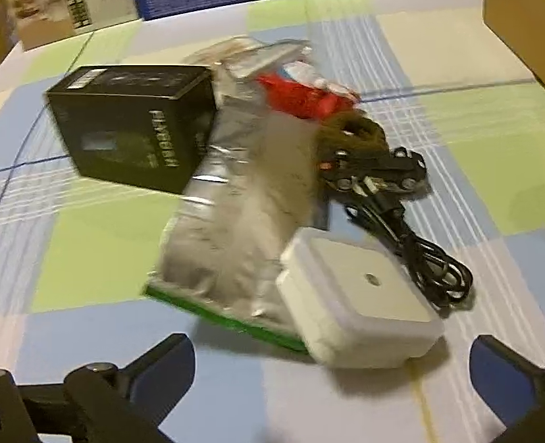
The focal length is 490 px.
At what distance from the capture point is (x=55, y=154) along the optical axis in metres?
0.412

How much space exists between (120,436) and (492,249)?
0.243 m

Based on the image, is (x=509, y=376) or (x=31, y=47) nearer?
(x=509, y=376)

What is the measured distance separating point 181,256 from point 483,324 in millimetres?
154

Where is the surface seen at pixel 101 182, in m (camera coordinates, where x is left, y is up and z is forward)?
(0.136, 0.030, 0.372)

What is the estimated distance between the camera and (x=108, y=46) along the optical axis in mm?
565

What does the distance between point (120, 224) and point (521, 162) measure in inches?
11.15

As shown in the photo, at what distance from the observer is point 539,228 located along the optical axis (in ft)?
0.873

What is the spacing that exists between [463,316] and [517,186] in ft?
0.372

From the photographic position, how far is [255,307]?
0.751 ft

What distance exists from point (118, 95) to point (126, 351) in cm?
16.0

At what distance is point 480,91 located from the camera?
38.2 centimetres

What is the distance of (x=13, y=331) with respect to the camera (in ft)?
0.912

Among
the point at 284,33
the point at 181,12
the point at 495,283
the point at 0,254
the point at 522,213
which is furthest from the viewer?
the point at 181,12

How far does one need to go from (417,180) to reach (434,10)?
1.047ft

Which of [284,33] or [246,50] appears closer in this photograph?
[246,50]

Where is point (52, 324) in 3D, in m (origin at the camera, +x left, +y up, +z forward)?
(0.137, -0.062, 0.277)

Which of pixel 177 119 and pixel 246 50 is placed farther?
pixel 246 50

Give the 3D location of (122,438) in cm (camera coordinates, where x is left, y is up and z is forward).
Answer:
(2.5, -3.5, 7.2)

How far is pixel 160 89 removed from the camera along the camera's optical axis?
29.6 centimetres

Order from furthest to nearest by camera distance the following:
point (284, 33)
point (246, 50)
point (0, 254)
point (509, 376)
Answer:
point (284, 33) → point (246, 50) → point (0, 254) → point (509, 376)

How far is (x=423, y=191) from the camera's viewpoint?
12.06 inches

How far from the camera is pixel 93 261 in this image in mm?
311
